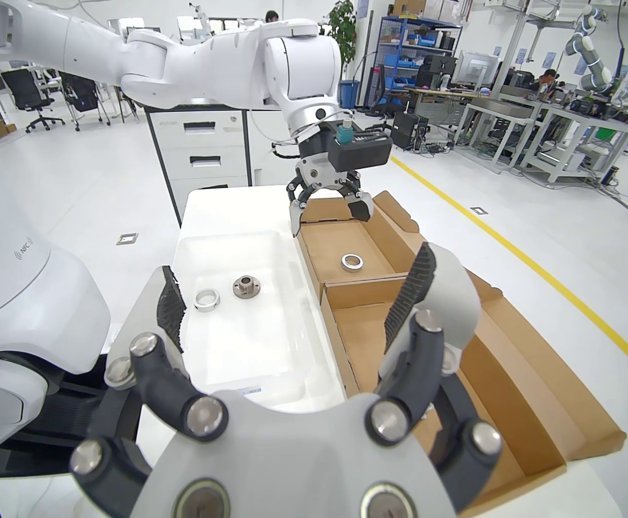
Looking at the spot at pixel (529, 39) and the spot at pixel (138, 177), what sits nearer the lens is the spot at pixel (138, 177).
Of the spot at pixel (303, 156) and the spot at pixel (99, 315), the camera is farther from the spot at pixel (99, 315).
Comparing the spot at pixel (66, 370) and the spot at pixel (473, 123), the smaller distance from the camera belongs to the spot at pixel (66, 370).
